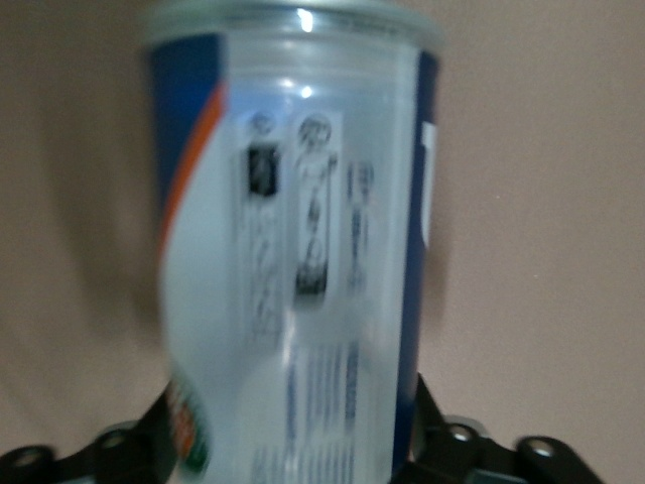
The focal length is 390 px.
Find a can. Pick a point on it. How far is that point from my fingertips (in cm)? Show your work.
Where the fingertips would meet: pixel (299, 385), depth: about 16.4 cm
Can: pixel (294, 110), depth: about 8.0 cm
Ahead = object depth - fingertip depth = 8.0 - 16.4 = -8.4 cm
Right of the fingertips: about 0.5 cm
Down from the fingertips: about -8.7 cm
Distance = sqrt(ahead^2 + right^2 + down^2) = sqrt((-8.4)^2 + 0.5^2 + (-8.7)^2) = 12.1 cm
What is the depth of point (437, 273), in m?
0.161
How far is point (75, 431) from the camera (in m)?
0.168
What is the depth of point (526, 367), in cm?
17.1
